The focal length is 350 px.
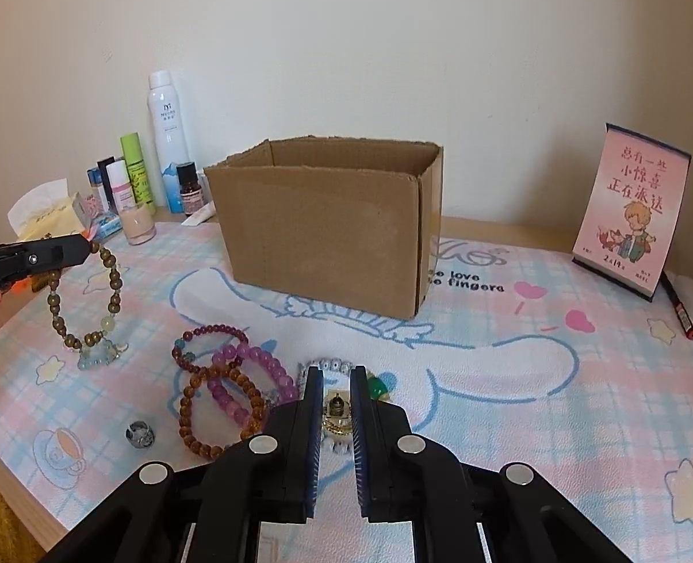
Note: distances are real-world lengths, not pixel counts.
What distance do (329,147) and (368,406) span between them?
271 millimetres

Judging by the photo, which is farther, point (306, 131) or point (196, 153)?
point (196, 153)

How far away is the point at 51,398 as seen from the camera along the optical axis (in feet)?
0.657

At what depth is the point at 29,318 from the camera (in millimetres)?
294

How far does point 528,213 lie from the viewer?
0.427 metres

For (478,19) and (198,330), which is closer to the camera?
(198,330)

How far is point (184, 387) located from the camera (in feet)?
0.725

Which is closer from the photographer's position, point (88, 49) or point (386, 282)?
point (386, 282)

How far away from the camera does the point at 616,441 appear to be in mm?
155

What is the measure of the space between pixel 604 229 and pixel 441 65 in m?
0.268

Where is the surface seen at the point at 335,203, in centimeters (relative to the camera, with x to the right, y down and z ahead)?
(-0.7, -5.3, 23.5)

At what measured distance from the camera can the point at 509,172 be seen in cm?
41.0

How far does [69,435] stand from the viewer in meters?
0.174

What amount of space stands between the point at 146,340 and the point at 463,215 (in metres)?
0.408

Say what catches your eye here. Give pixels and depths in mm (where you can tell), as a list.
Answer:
- pen [681, 314]
- bracelet [84, 302]
- open cardboard box [330, 233]: 251 mm
- silver ring [139, 435]
- patterned mat [566, 389]: 198 mm
- pink desk calendar [630, 210]: 262 mm

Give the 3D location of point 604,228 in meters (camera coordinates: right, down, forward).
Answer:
(0.259, -0.055, 0.283)

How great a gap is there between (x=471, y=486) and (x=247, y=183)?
249 millimetres

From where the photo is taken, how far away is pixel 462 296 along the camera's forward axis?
0.969 ft
